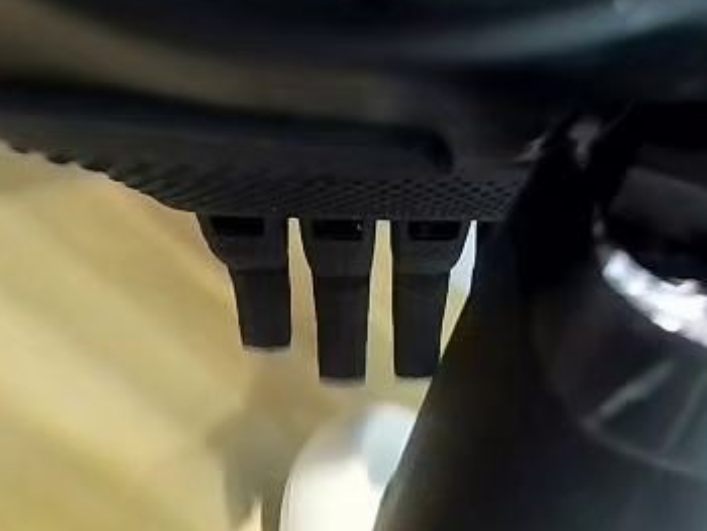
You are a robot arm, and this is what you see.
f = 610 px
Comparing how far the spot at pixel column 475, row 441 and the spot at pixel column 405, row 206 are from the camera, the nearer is the spot at pixel column 475, row 441.
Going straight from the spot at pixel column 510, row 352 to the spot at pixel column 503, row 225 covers 14 millimeters.
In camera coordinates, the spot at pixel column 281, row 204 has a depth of 86 millimeters.
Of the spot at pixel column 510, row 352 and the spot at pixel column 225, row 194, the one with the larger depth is the spot at pixel column 225, row 194.
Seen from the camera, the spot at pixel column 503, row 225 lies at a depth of 63 millimeters.
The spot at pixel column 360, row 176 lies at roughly 73 millimeters from the camera.
